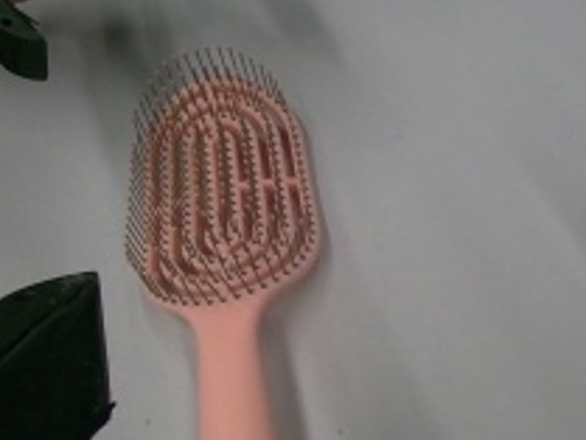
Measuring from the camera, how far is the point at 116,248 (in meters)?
0.260

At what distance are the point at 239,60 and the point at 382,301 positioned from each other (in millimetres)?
160

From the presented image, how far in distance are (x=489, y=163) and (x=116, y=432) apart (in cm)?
17.6

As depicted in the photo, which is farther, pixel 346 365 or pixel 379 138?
pixel 379 138

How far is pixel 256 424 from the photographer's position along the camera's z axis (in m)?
0.181

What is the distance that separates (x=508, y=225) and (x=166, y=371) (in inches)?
5.46

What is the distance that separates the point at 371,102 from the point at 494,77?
5.8 cm

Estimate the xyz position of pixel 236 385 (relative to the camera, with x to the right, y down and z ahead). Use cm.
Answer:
(-1.7, 5.1, 18.9)

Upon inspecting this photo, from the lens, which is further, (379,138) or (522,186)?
(379,138)

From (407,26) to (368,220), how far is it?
4.84 inches

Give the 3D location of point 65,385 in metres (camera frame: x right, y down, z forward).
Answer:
(-0.028, 0.020, 0.076)

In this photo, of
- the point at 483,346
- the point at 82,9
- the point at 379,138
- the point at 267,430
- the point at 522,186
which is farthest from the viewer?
the point at 82,9

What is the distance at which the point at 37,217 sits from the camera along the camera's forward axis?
27.8 centimetres

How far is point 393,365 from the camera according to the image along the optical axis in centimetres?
20.5

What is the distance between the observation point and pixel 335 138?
274mm

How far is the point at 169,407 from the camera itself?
0.213m

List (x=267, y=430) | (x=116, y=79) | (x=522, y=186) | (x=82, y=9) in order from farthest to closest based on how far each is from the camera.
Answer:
(x=82, y=9) → (x=116, y=79) → (x=522, y=186) → (x=267, y=430)

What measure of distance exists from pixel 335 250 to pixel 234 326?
5.5cm

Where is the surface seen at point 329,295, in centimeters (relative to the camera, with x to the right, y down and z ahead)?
(1.4, 2.8, 22.6)

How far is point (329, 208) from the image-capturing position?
0.823 ft

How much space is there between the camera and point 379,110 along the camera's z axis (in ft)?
0.914

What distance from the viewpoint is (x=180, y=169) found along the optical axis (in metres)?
0.265

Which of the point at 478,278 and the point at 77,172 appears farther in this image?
the point at 77,172
